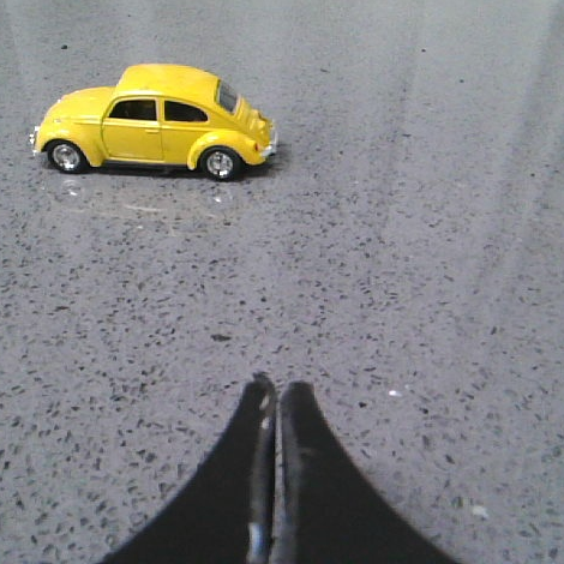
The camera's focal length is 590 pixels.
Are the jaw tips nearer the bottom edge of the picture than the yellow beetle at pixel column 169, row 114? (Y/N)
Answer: Y
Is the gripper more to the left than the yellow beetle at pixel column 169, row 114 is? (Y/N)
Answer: N
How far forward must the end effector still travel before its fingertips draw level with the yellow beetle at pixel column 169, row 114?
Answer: 0.165 m
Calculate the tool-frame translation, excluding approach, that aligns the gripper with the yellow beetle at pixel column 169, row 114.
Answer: left 0.045 m; up 0.042 m
